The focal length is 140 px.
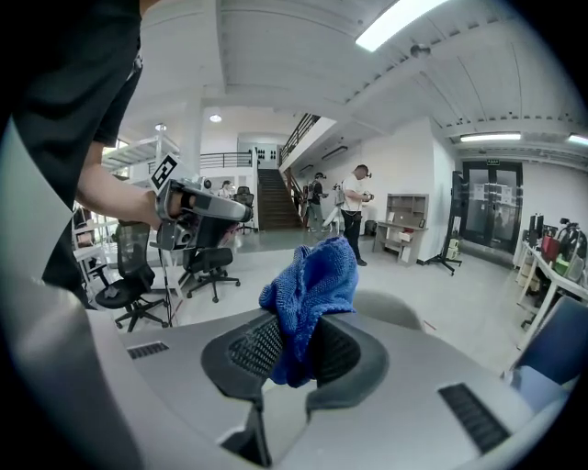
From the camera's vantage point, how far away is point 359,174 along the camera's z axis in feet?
6.953

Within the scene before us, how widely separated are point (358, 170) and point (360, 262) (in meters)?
1.611

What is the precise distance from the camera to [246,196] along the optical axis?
11.204 ft

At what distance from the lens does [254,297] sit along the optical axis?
155.6 cm

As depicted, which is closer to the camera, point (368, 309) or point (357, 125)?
point (368, 309)

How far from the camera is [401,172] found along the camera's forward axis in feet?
7.892

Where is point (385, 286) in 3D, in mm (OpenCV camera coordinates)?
(1199, 694, 1679)

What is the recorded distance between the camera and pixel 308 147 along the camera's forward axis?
11.704ft

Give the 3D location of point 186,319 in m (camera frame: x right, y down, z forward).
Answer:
(-1.157, 0.865, 1.083)

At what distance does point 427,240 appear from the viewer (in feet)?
6.814

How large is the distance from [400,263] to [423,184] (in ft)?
5.235

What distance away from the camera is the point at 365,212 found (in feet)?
11.238

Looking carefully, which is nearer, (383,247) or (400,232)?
(400,232)

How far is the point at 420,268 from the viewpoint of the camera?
2.052m

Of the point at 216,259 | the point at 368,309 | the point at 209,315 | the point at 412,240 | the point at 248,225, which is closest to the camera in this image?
the point at 368,309

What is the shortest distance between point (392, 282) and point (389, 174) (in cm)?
238.9

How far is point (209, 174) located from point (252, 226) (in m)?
5.131

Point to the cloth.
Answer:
(312, 285)
